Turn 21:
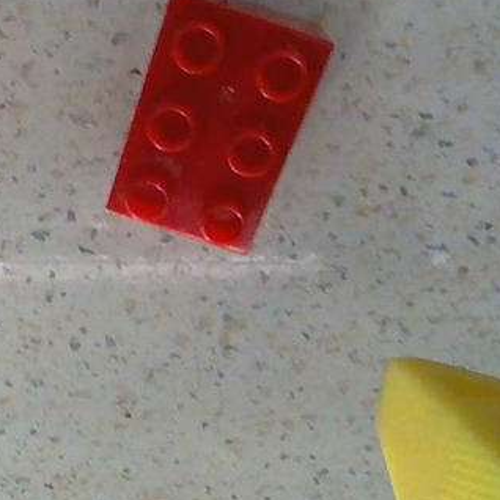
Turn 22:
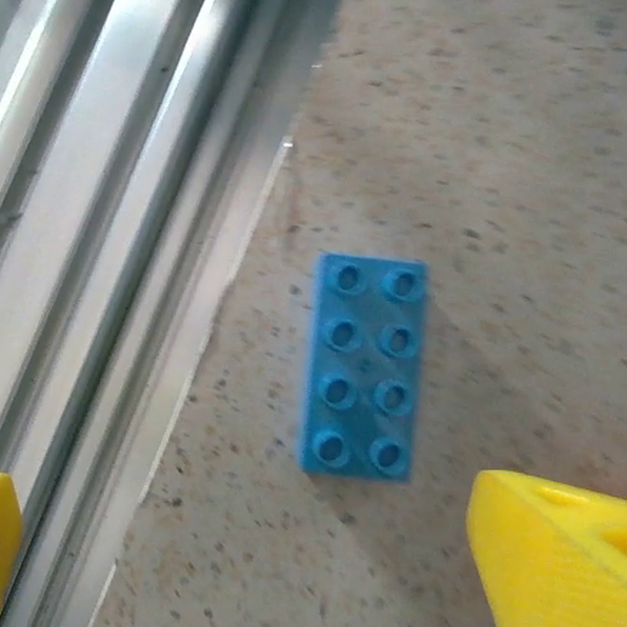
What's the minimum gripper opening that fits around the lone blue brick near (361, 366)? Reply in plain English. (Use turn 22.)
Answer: I'd say 1.3 inches.
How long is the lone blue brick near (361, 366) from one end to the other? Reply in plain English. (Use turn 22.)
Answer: 2.5 inches, roughly.
